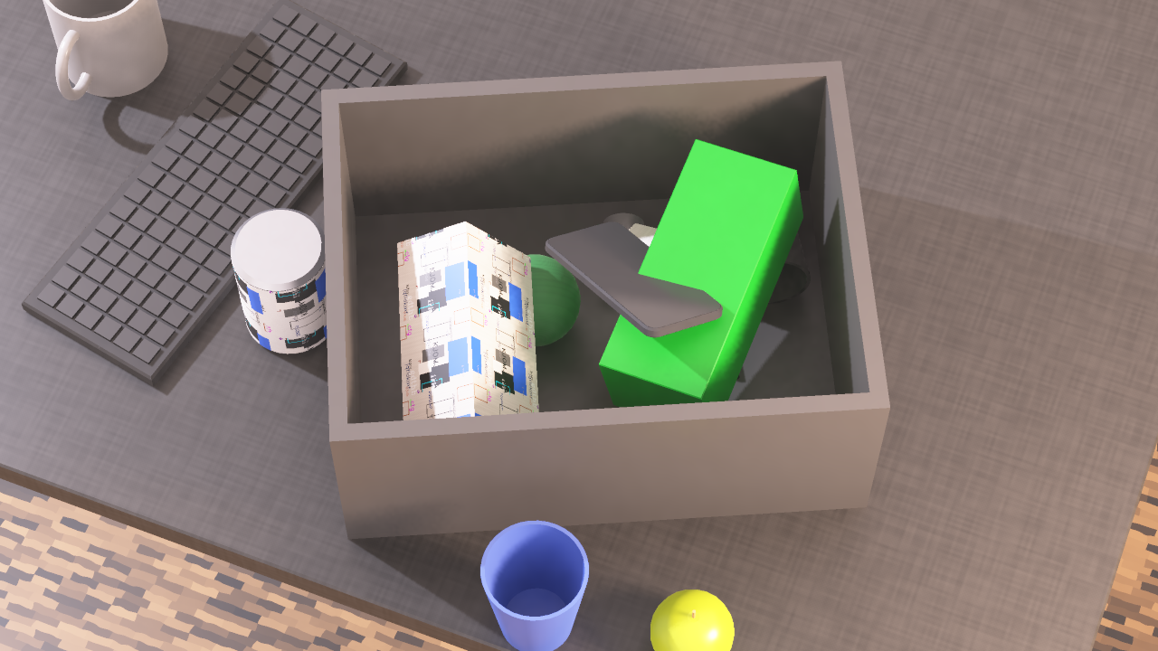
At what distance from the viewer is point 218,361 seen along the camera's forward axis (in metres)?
2.049

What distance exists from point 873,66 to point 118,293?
65.9cm

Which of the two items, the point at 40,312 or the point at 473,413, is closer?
the point at 473,413

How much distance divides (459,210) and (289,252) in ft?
0.632

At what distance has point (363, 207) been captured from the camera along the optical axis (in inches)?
82.63

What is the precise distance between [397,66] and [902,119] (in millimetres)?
426

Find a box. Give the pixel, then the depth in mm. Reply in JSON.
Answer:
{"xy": [719, 255], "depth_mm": 1920}

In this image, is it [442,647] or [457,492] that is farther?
[442,647]

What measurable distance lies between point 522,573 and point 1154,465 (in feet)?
4.162

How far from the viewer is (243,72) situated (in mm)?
2165

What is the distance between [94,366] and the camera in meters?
2.047

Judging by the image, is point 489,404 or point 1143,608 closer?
point 489,404

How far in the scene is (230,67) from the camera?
216.8 cm

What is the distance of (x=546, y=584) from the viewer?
1.944 meters

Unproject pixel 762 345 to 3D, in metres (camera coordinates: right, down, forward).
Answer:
(0.146, 0.016, 2.053)

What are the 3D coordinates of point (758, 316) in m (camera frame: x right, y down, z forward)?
(0.138, -0.007, 1.975)

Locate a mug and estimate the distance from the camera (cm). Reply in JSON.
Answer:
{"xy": [107, 45], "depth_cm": 210.5}

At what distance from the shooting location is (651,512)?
77.53 inches

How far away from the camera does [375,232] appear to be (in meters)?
2.103
